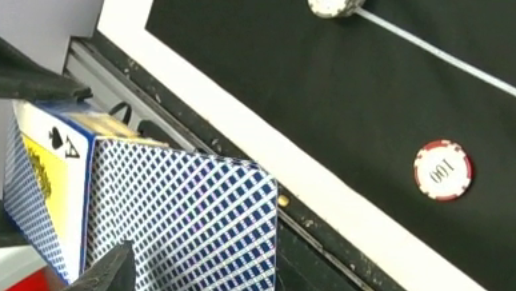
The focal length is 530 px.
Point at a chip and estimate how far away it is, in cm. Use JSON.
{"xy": [442, 164], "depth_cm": 36.8}
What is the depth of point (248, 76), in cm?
49.5
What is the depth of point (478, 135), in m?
0.35
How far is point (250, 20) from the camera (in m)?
0.49
